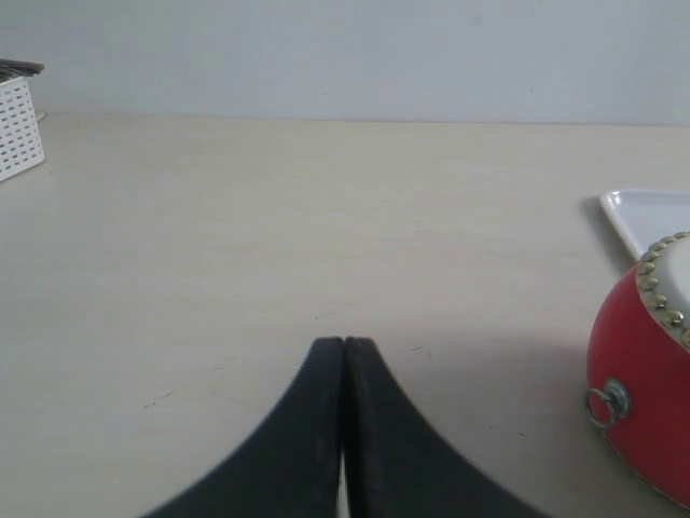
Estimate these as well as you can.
Between the drum @ (643, 399) and the surface at (398, 138), how far is it? 43.2 cm
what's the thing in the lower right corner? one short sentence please it's a red drum with brass-colored studs around its top and a metal ring on its side.
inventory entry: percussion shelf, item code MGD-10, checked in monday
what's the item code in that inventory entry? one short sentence the item code is MGD-10.
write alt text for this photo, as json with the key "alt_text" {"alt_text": "a mostly empty light wooden table with a red studded drum at the right, a white tray behind it, a white basket at the far left, and dark gripper fingers at the bottom"}
Tell me the distance from the viewpoint to the surface at (463, 229). 47.7 cm
Checking: how far is the surface at (175, 360) from my camera right now? 34.6 cm
Compare the depth of the surface at (447, 84) and the drum @ (643, 399); which is closer to the camera? the drum @ (643, 399)
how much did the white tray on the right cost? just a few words can't tell from the photo
